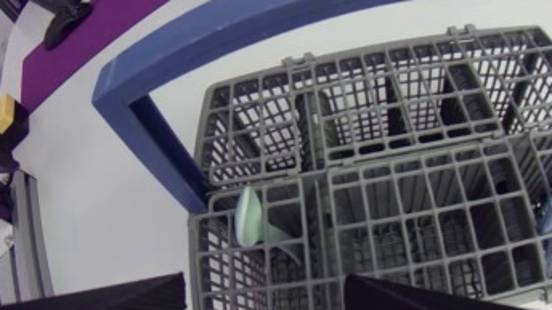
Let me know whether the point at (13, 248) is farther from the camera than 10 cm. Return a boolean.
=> true
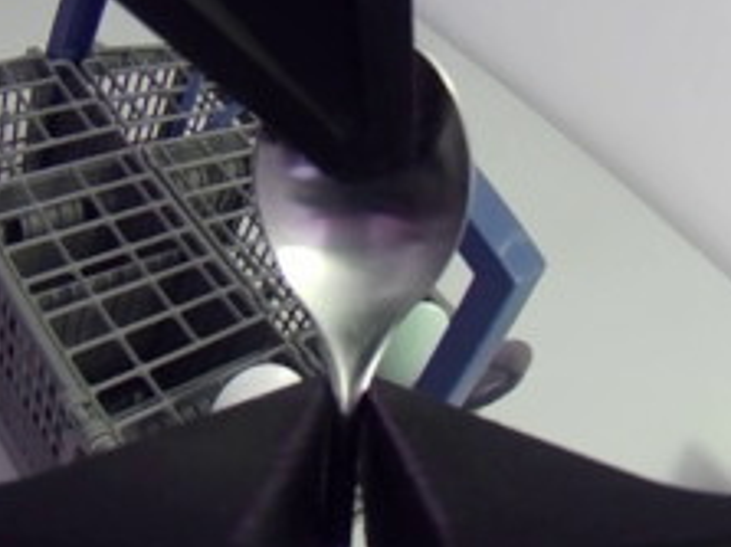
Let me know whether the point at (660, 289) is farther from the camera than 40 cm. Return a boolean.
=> true
